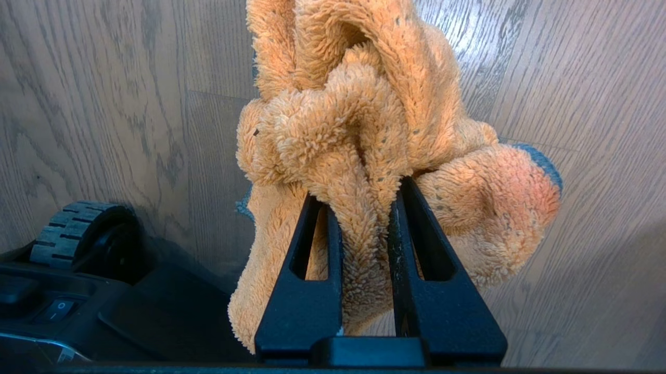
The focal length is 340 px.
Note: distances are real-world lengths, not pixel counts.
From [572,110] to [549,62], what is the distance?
2.48 inches

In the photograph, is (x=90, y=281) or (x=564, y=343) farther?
(x=564, y=343)

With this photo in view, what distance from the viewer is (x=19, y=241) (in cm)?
52.8

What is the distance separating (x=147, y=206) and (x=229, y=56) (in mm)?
239

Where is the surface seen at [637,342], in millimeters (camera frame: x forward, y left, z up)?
(485, -442, -226)

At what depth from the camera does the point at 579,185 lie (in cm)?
41.3

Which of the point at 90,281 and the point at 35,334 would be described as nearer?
the point at 35,334

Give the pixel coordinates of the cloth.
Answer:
(364, 130)

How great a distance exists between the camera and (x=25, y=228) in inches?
20.26

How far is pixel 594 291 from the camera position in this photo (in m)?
0.465

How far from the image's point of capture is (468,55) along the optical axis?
37.4cm

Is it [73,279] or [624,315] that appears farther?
[624,315]

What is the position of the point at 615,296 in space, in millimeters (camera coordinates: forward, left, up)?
(462, -392, -152)

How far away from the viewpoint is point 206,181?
423 millimetres

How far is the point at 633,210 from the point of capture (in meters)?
0.409

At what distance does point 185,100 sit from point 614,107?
48.3 cm

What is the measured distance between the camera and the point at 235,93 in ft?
1.231

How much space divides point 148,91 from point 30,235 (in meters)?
0.343
